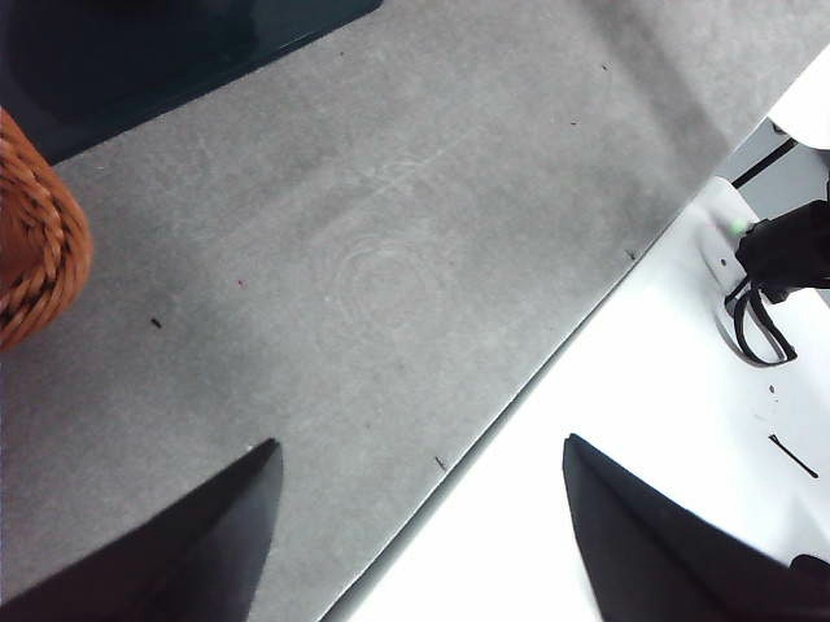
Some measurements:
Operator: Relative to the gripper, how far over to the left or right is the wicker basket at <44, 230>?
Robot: 13.4 cm to the left, roughly.
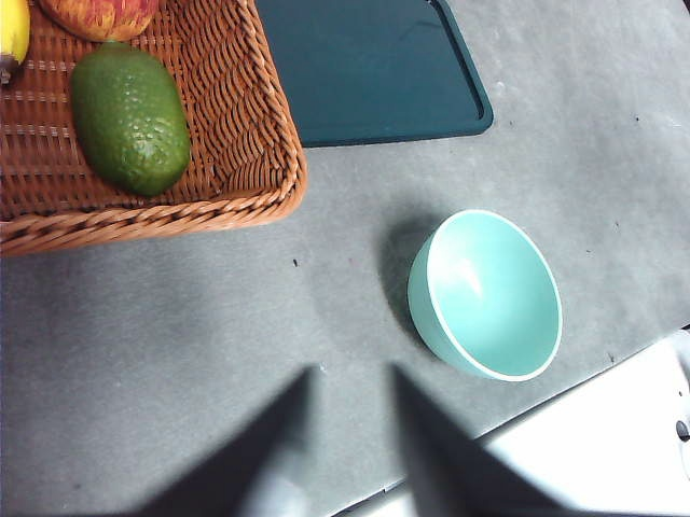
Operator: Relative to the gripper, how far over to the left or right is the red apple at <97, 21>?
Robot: 14.1 cm to the left, roughly.
